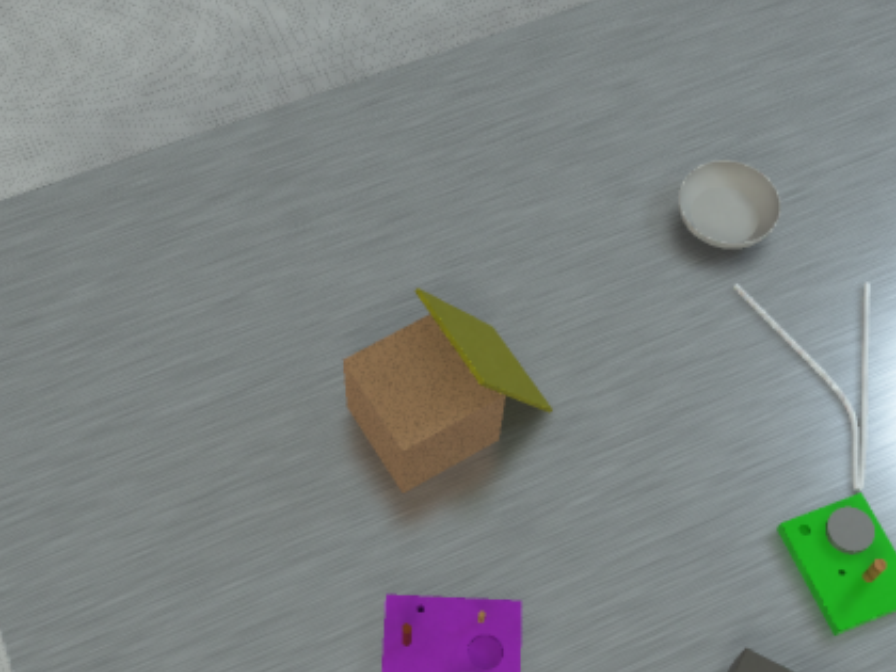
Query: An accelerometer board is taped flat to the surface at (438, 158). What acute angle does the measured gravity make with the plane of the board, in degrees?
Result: 90
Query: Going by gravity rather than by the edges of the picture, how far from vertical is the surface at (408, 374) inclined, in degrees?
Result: 90
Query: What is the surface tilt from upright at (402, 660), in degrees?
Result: 90
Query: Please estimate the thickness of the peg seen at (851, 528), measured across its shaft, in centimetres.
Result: 3.7
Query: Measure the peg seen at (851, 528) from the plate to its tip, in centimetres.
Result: 0.8
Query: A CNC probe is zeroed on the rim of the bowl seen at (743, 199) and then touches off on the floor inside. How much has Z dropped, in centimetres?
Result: 2.1
